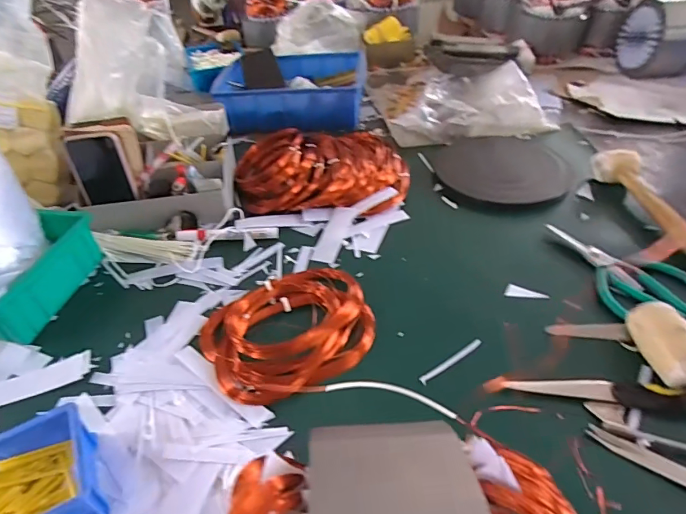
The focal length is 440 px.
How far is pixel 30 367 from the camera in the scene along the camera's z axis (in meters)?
0.468

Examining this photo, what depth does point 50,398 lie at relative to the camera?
43.6 centimetres

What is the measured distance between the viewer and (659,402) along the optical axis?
0.410m

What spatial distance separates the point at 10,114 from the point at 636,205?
3.003ft

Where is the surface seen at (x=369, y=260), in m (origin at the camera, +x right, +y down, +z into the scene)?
(0.034, 0.004, 0.585)

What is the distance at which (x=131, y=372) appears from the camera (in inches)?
18.18

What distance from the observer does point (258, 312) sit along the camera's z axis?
50.0 cm

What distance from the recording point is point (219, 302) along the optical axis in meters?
0.532

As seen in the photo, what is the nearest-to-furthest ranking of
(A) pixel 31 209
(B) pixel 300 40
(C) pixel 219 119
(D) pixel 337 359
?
(D) pixel 337 359 → (A) pixel 31 209 → (C) pixel 219 119 → (B) pixel 300 40

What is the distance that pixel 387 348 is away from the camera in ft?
1.573

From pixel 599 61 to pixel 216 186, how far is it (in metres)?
1.037

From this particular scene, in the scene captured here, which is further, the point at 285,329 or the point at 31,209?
the point at 31,209

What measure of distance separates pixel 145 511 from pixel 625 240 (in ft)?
2.092

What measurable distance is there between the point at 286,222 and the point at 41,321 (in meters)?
0.342

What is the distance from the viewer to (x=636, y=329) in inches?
17.62

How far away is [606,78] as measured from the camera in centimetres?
107.7

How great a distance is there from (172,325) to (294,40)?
801 millimetres

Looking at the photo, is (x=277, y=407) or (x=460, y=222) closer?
(x=277, y=407)

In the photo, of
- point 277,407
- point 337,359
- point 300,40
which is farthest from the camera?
point 300,40

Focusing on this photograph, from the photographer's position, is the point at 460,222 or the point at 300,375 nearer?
the point at 300,375

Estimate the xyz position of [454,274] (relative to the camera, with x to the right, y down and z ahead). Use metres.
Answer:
(0.137, 0.022, 0.561)

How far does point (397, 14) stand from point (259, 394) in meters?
1.064

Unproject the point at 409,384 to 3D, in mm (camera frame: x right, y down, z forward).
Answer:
(64, 126, 442)
